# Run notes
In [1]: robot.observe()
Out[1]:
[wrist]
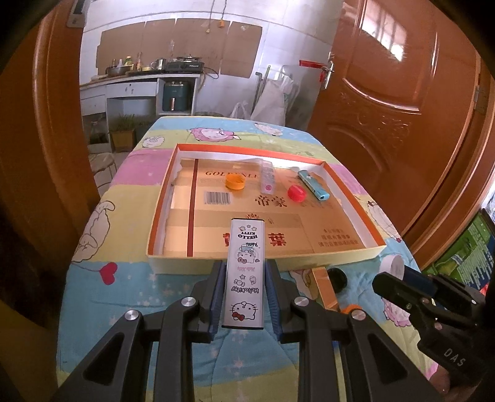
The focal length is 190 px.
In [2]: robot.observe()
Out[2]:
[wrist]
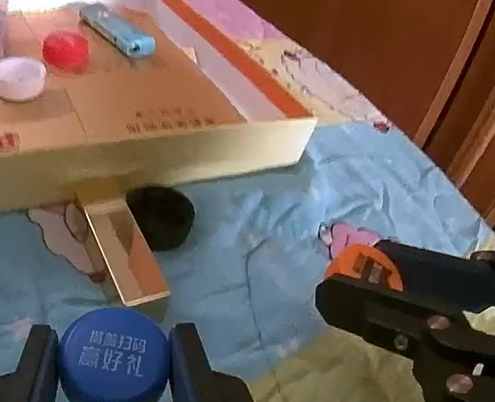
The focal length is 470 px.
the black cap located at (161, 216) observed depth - 19 centimeters
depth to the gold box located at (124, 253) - 16 centimeters
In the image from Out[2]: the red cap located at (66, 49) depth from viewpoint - 26 centimeters
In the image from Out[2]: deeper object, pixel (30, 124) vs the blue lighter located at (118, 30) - The blue lighter located at (118, 30)
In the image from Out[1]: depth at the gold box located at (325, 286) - 18 centimeters
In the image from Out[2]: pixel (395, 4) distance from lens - 60 centimeters
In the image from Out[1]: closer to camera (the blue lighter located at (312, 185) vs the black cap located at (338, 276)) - The black cap
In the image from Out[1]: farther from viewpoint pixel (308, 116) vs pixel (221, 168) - Pixel (308, 116)
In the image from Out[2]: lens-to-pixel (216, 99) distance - 29 centimeters
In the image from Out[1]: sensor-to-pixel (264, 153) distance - 34 centimeters
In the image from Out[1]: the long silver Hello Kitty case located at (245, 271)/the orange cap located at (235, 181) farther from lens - The orange cap
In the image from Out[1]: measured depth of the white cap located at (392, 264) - 12 centimeters
